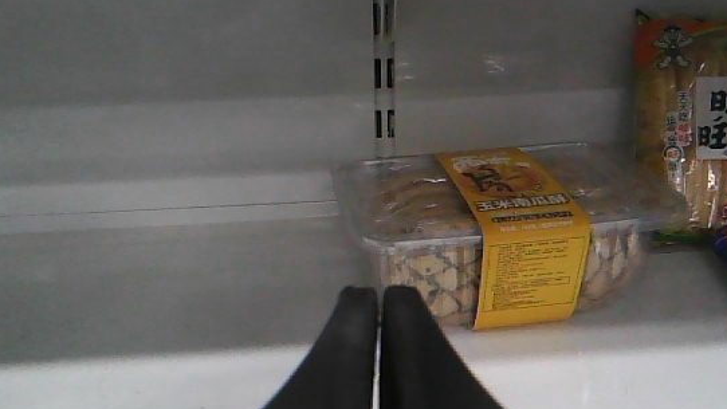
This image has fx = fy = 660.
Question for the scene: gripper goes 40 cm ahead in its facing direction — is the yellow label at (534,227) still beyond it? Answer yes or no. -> no
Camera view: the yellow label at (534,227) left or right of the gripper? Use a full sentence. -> To grasp the yellow label at (534,227), the jaws have to slide right.
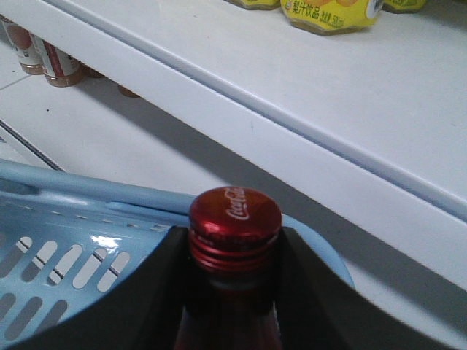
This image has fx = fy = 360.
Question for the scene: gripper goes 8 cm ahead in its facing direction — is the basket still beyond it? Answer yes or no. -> yes
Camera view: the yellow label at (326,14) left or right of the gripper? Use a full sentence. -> To grasp the yellow label at (326,14), the jaws have to slide right.
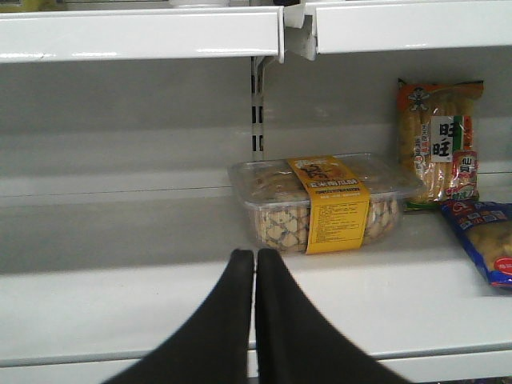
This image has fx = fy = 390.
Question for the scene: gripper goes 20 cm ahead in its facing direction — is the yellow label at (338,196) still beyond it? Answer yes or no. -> yes
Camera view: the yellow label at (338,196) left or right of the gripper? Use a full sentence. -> To grasp the yellow label at (338,196), the jaws have to slide right.
